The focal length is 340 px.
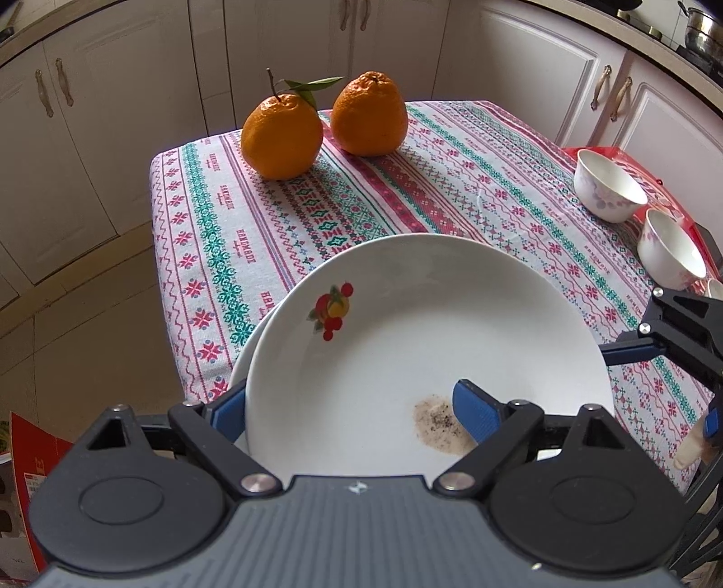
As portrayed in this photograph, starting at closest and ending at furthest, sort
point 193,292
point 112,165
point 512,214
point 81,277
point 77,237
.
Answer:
point 193,292 → point 512,214 → point 112,165 → point 77,237 → point 81,277

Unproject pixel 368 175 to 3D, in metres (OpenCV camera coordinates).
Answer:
(0.011, -0.128, 0.320)

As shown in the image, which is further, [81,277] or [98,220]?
[81,277]

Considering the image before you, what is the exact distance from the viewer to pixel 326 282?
162mm

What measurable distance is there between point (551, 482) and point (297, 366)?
117 millimetres

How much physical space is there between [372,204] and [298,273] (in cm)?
10.1

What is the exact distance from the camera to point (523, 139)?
42.6 centimetres

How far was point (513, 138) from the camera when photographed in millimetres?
427

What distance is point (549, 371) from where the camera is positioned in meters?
0.16

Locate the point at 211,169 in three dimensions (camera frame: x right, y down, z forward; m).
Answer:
(-0.154, -0.141, 0.310)

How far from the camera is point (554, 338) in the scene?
0.16 m

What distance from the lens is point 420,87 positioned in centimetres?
105.8

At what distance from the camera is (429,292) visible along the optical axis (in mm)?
182

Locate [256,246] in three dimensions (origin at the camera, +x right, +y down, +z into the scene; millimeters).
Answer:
(-80, -45, 255)

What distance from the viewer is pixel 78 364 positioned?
28.73 inches

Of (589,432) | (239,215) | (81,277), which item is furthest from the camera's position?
(81,277)

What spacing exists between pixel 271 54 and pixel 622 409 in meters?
1.03

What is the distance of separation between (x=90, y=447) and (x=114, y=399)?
887mm

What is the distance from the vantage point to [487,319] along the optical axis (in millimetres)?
180

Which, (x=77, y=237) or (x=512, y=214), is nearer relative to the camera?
(x=512, y=214)

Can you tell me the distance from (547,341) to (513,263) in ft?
0.16

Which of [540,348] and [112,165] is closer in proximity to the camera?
[540,348]

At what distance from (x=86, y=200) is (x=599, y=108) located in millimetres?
1433
